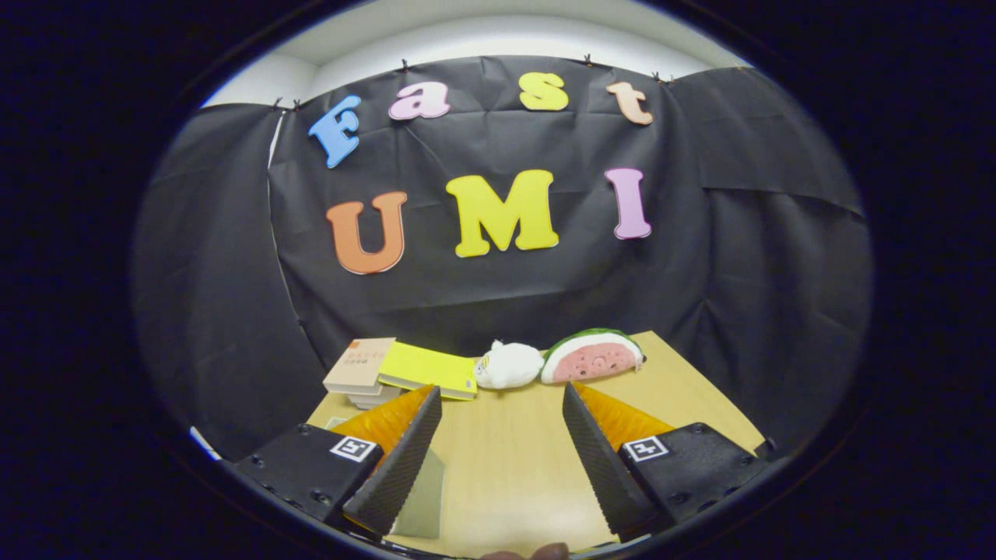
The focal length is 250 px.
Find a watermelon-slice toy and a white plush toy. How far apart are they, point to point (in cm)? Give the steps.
Watermelon-slice toy: pixel (593, 358), depth ≈ 57.1 cm
White plush toy: pixel (510, 365), depth ≈ 59.6 cm
Offset in the image plane ≈ 20.7 cm
Depth offset = 59.6 - 57.1 = 2.5 cm
Total distance = √(offset in the image plane² + depth offset²) = √(20.7² + 2.5²) = 20.9 cm
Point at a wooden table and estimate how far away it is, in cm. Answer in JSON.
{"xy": [506, 467], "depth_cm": 34.8}
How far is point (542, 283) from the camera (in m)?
0.836
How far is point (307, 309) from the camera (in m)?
0.788
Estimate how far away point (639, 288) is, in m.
0.858
